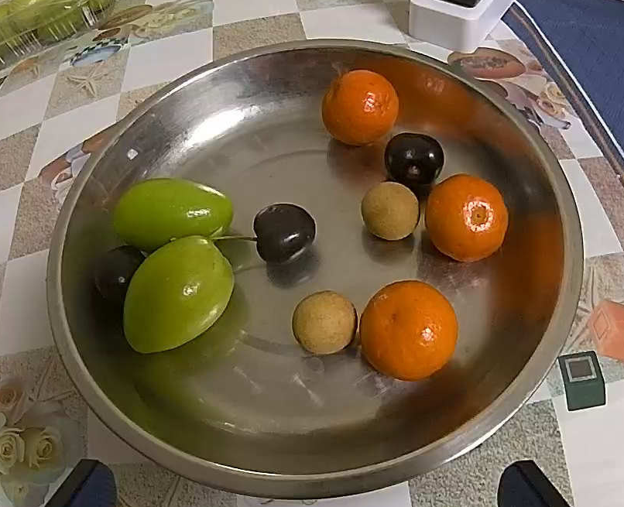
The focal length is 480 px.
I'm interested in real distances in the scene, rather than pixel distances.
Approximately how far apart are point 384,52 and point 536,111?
9.7 centimetres

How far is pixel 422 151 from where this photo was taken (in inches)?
8.42

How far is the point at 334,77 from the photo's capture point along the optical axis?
25.8 cm

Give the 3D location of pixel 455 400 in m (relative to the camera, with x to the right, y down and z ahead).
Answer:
(0.054, 0.053, 0.164)

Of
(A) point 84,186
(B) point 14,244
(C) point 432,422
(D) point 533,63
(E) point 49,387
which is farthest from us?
(D) point 533,63

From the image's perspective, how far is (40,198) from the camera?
0.26 meters

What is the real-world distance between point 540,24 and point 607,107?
0.10 metres

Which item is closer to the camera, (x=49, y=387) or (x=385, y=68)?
(x=49, y=387)

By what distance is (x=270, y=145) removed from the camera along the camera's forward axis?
0.25 m

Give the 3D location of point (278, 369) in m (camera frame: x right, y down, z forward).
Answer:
(-0.014, 0.047, 0.188)

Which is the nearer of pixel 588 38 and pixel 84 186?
pixel 84 186

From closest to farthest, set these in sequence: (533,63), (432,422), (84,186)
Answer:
(432,422) → (84,186) → (533,63)

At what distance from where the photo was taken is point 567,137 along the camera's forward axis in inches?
9.53

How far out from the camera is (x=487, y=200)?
7.39 inches

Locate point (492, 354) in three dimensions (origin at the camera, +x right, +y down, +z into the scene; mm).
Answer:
(72, 38, 175)

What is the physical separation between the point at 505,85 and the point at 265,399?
9.22 inches

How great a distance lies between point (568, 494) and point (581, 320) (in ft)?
0.25

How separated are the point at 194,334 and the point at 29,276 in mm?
121

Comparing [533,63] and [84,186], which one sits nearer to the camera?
[84,186]

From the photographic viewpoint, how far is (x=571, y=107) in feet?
0.84

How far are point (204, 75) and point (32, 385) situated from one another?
0.610 ft

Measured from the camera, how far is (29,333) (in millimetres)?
211

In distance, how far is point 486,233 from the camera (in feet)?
0.61
